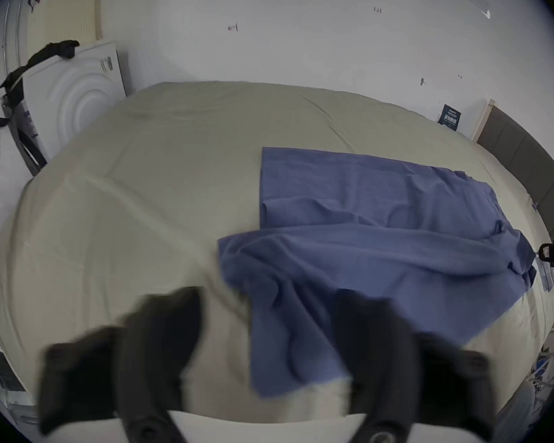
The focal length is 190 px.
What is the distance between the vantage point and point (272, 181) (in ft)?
0.826

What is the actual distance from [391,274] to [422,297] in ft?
0.169

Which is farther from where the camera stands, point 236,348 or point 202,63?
point 202,63

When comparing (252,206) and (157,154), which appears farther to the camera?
(157,154)

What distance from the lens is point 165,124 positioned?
35.5 cm

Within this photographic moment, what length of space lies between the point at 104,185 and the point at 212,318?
10.84 inches

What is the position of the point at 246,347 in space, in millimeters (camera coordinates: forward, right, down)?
(135, -24, 104)

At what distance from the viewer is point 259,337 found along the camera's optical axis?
13.5 cm

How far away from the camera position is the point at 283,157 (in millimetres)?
284

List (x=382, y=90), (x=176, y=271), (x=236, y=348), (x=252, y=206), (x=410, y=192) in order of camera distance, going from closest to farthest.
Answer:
(x=236, y=348), (x=176, y=271), (x=252, y=206), (x=410, y=192), (x=382, y=90)

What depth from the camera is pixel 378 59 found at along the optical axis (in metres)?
0.601

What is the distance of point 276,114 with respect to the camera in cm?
40.8

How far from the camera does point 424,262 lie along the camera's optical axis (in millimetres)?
174

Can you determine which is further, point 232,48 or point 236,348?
point 232,48

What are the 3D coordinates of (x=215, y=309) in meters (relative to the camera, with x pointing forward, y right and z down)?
(0.152, -0.053, 0.078)

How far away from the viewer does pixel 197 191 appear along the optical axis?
0.232 metres

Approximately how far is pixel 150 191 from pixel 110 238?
0.085m

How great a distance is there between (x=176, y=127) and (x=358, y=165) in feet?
1.222

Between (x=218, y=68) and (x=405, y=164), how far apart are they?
2.962 ft

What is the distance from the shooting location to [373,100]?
0.684 m

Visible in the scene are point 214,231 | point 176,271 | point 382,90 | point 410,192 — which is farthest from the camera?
point 382,90

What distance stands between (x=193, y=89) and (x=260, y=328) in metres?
0.777

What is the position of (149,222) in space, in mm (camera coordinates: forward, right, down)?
(197, -152, 3)
